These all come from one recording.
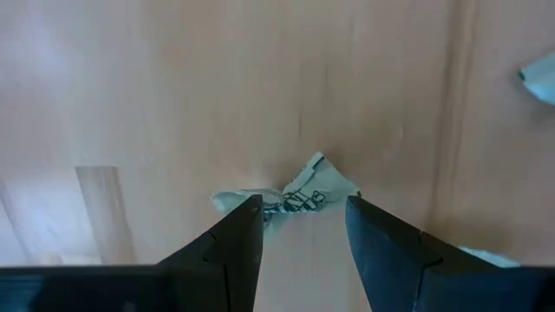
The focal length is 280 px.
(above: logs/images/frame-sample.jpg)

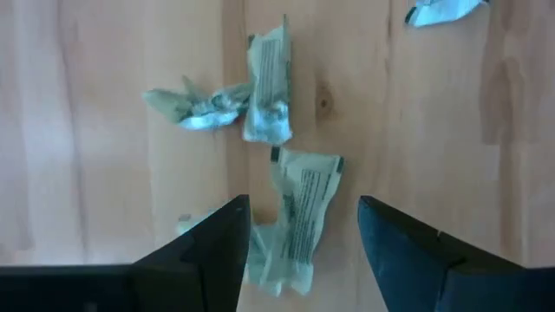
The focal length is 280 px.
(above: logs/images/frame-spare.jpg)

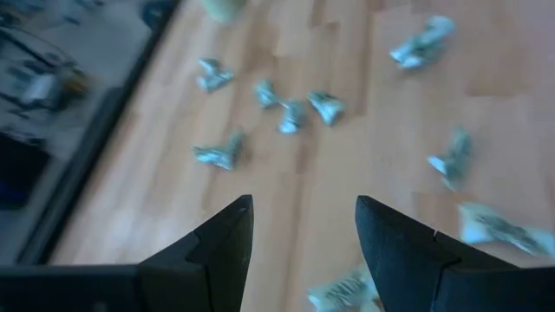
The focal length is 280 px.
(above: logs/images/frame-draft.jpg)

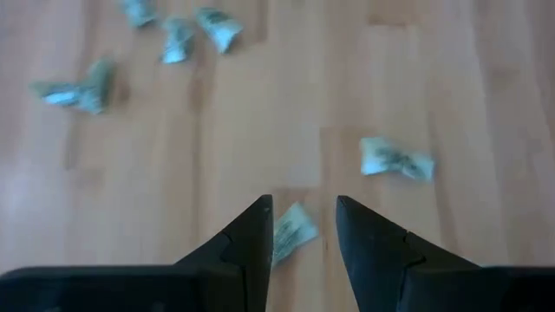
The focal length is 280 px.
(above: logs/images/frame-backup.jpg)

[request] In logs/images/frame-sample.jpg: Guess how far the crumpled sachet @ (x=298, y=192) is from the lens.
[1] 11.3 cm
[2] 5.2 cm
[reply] [1] 11.3 cm
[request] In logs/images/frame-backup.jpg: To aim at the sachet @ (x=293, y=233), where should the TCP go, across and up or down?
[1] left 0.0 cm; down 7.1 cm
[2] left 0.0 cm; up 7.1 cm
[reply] [1] left 0.0 cm; down 7.1 cm
